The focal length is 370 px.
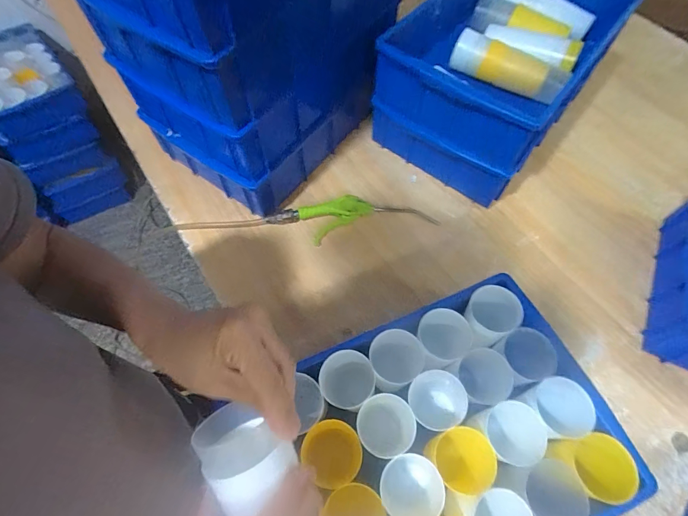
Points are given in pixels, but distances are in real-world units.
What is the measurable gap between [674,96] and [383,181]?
3.339ft

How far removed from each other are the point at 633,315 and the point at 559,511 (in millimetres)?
371

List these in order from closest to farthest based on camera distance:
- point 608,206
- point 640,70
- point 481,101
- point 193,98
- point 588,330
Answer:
1. point 193,98
2. point 481,101
3. point 588,330
4. point 608,206
5. point 640,70

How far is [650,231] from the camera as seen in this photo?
2.280 ft

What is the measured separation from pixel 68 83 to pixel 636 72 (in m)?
1.841

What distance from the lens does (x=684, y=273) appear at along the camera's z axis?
21.25 inches

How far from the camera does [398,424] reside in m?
0.462

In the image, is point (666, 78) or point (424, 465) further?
point (666, 78)

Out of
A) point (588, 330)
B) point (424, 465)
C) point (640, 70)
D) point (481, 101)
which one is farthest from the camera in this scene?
point (640, 70)

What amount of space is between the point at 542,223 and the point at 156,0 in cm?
64.1

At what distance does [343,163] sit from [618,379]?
22.02 inches

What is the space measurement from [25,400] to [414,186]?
1.975ft

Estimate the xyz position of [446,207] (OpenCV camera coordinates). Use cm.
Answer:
(18.2, -9.0, 65.4)

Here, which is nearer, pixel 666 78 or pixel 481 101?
pixel 481 101

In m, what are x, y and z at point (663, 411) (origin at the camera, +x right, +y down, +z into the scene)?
(0.452, 0.217, 0.520)

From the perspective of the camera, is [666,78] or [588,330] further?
[666,78]

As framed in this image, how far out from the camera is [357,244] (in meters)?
0.608

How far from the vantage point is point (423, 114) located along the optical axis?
58.6 cm

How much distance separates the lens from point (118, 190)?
1552 mm

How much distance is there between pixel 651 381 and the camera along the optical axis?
53.8cm

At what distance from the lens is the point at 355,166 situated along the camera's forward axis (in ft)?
2.277

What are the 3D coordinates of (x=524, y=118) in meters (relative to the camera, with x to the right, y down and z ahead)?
(0.242, -0.187, 0.494)

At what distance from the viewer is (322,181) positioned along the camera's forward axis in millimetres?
663
